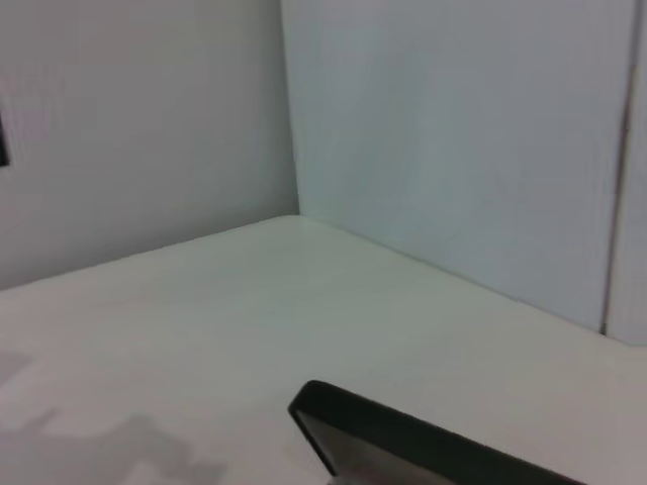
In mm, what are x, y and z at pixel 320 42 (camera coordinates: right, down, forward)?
(-9, -199, 605)

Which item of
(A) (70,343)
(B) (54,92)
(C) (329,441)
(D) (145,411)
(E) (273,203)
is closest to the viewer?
(C) (329,441)

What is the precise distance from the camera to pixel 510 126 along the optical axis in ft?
1.456

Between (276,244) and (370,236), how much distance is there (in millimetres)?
103

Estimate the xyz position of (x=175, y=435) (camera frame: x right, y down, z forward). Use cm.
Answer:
(-8.7, 10.8, 34.9)

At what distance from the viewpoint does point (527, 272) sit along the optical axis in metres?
0.471

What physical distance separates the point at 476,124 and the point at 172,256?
34.1 cm

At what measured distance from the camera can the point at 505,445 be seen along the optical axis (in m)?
0.327

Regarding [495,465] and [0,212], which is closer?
[495,465]

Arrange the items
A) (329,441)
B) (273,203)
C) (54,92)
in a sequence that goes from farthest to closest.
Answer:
(273,203) → (54,92) → (329,441)

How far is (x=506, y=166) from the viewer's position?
456mm

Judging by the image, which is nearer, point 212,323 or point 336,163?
point 212,323

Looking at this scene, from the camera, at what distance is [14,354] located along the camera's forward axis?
455 mm

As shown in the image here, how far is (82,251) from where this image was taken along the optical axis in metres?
0.631

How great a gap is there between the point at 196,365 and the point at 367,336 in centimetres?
12.3

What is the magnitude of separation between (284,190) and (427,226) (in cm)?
24.1

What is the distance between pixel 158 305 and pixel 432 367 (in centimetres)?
24.4

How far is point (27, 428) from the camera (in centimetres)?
36.5

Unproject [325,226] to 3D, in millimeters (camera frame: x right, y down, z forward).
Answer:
(-6, -21, 701)

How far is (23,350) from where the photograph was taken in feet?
1.511

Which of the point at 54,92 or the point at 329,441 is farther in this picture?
the point at 54,92

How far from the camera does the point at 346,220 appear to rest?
0.658 metres

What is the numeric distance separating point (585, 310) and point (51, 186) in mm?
490
